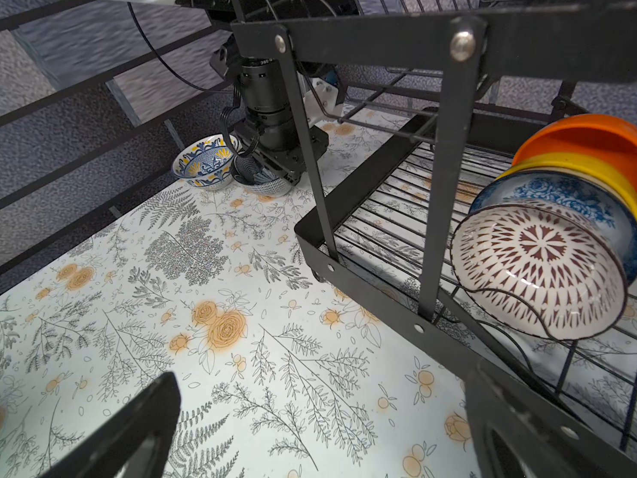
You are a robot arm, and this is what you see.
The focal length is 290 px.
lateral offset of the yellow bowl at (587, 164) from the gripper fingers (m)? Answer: Right by 0.198 meters.
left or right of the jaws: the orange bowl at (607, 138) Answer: Right.
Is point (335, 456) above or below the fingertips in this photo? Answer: Below.
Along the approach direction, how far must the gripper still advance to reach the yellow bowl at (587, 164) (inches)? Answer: 5.9 inches.
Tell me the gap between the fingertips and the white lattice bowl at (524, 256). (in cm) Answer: 25.4 centimeters.
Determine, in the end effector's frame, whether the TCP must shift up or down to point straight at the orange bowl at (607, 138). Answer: Up.
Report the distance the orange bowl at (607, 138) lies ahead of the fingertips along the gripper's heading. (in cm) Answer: 19.6 centimeters.
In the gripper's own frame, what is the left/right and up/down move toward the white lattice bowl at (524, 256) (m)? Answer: Right by 0.186 meters; down by 0.058 meters.
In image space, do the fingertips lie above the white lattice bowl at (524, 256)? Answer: No.
